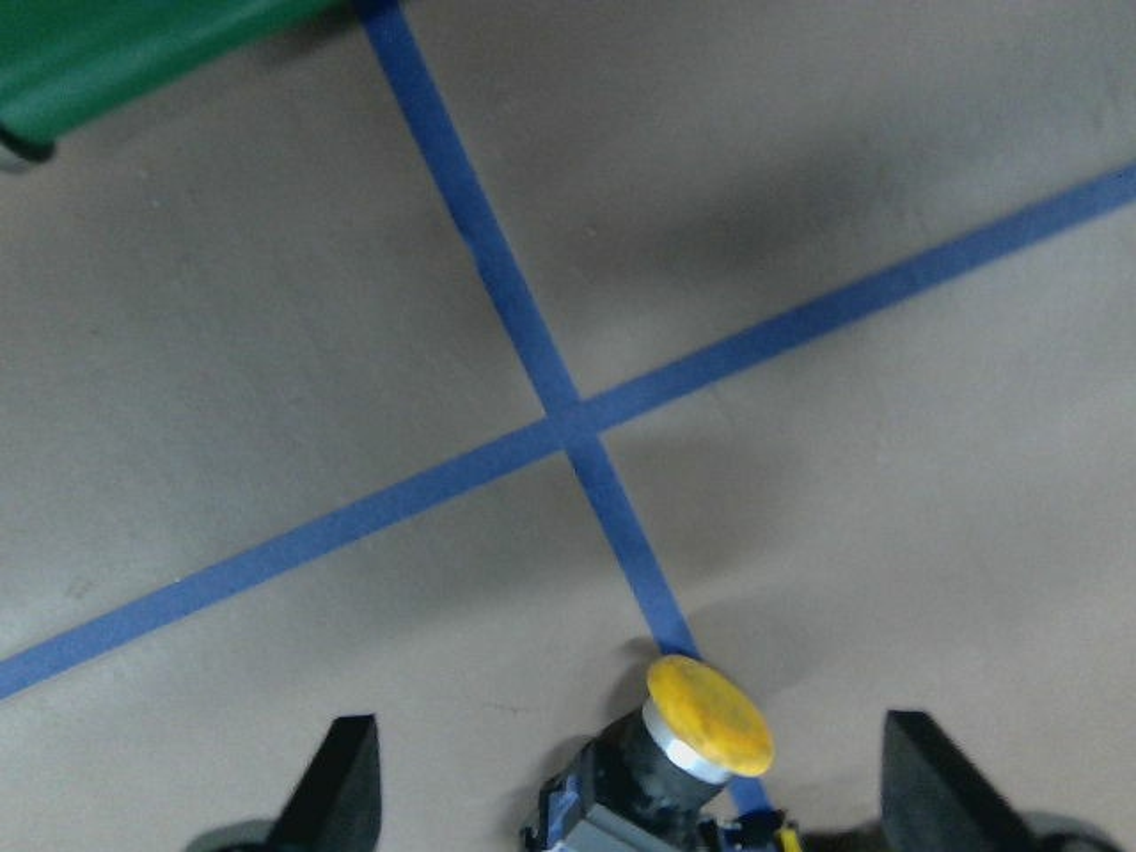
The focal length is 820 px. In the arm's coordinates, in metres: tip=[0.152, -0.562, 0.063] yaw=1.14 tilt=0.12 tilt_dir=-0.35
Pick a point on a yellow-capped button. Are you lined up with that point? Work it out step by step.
Yellow-capped button: pixel (703, 709)
Going straight down, the gripper lands at: (614, 578)
Gap right in the picture ≈ 0.021 m
Gap up in the picture ≈ -0.024 m
Picture right, in the arm's axes = (cos(yaw), sin(yaw)) = (cos(1.14), sin(1.14)) = (0.418, 0.909)
Picture up, in the arm's axes = (-sin(yaw), cos(yaw)) = (-0.909, 0.418)
Move = gap right × picture right + gap up × picture up = 0.021 × (0.418, 0.909) + (-0.024) × (-0.909, 0.418) = (0.031, 0.009) m
Goal = tip + move = (0.152, -0.562) + (0.031, 0.009) = (0.183, -0.553) m
Distance to move = √(0.031² + 0.009²) = 0.032 m
Lined up (within 0.02 m)? 0.032 ≥ 0.02, so no
